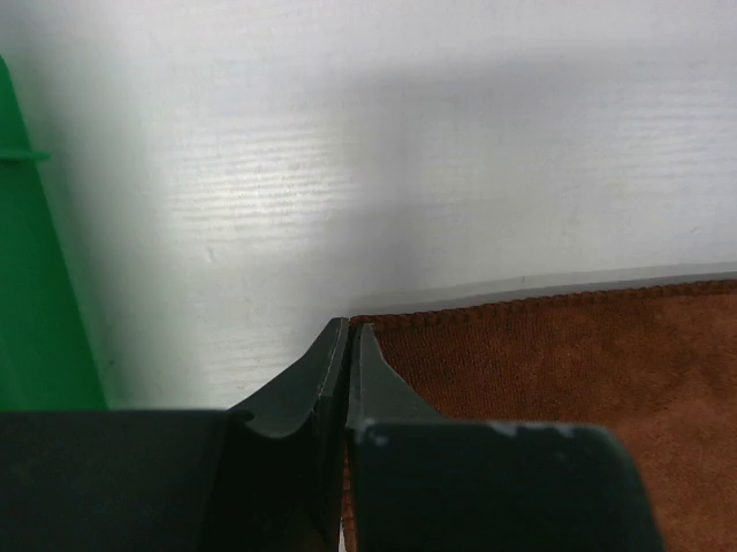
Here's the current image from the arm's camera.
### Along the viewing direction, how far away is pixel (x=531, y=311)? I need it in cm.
16 cm

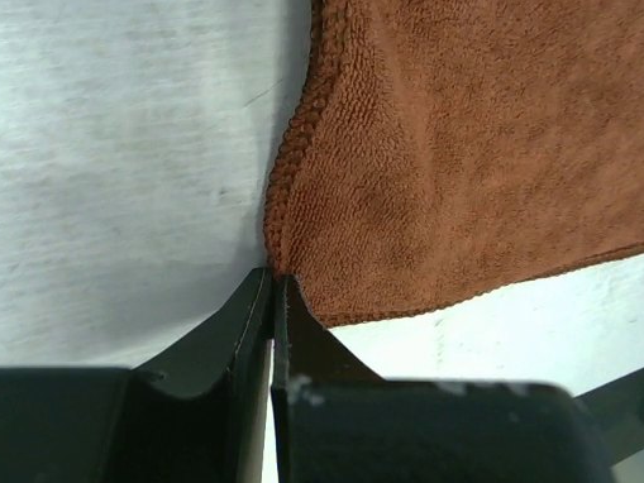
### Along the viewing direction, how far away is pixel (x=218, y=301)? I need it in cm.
15 cm

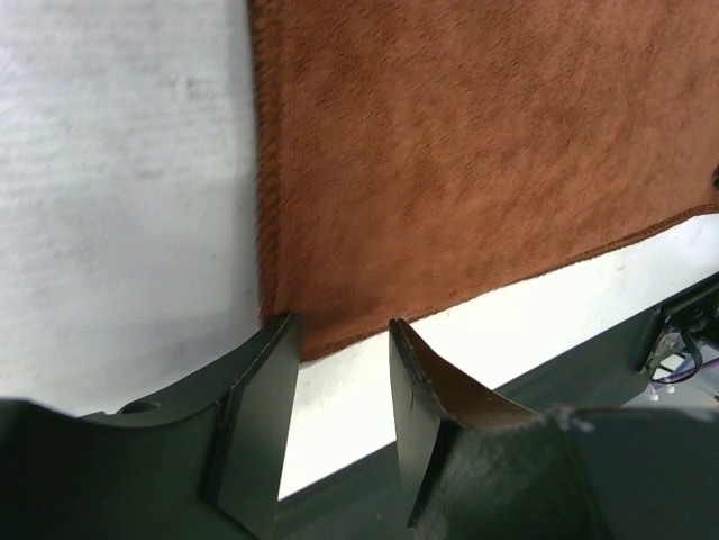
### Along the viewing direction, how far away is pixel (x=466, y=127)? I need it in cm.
15 cm

